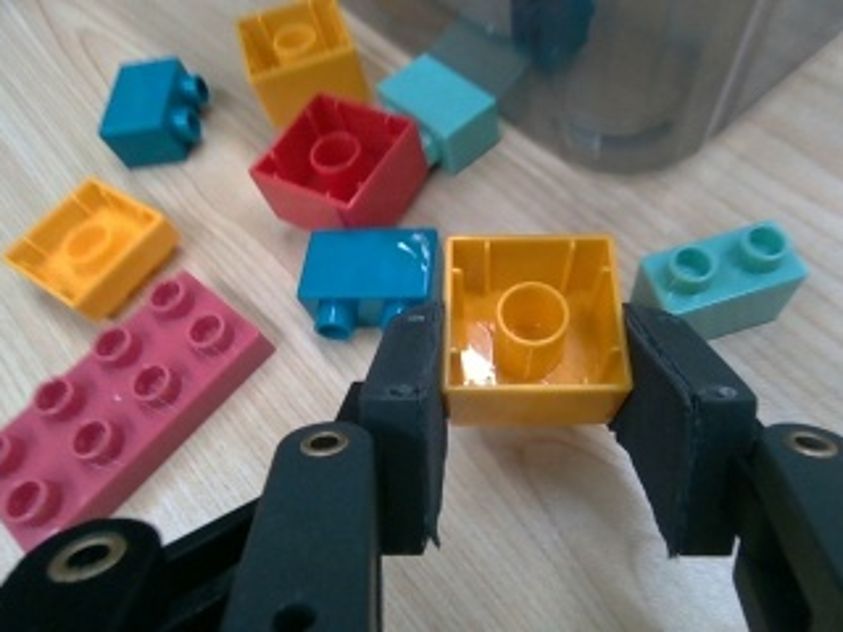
3D distance between the flat pink plate near x=114, y=396 and the light teal block near x=720, y=275: 14 centimeters.
the blue block near x=364, y=275 span across: 3 centimeters.
farther one between the light teal block near x=720, y=275 and the dark teal block near x=151, y=109: The dark teal block.
